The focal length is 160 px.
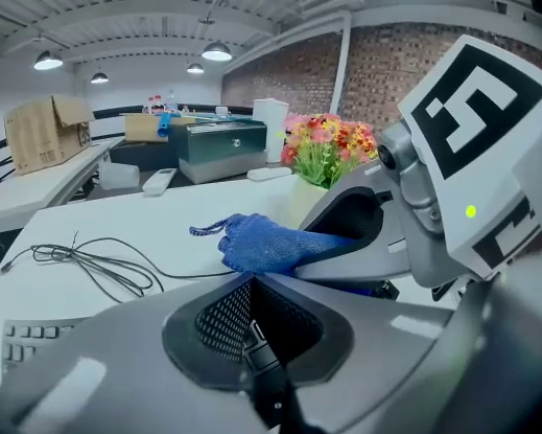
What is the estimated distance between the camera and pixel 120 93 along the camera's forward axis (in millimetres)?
2356

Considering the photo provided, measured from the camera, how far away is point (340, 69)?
144.3 cm

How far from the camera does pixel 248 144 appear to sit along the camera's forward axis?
387 mm

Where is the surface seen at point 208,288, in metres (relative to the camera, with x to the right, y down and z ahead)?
(-0.034, 0.040, 0.080)

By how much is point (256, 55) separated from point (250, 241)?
454.1 cm

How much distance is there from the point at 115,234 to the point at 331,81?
106.03 inches

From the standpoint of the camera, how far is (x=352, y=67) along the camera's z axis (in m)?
1.399

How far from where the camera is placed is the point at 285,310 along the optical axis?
0.078 metres

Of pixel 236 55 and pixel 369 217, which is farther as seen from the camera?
pixel 236 55

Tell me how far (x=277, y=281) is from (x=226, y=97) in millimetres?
6246

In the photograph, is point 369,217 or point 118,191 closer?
point 369,217

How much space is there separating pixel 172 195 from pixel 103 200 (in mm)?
157

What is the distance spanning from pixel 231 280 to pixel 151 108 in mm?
848

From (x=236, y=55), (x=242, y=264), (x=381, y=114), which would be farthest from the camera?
(x=236, y=55)

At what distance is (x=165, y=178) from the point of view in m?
0.308

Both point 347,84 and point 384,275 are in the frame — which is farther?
point 347,84

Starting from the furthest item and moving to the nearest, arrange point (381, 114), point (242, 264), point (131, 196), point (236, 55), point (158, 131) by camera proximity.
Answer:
point (236, 55)
point (381, 114)
point (158, 131)
point (131, 196)
point (242, 264)

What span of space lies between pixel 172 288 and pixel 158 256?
53 millimetres

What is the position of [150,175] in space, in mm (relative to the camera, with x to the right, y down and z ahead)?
(-333, -112, 354)

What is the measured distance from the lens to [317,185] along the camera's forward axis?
24.8 cm

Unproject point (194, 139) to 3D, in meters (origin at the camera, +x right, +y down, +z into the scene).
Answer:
(-0.152, -0.155, 0.270)

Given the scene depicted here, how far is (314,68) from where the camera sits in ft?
5.908

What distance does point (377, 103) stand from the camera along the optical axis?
1.390m
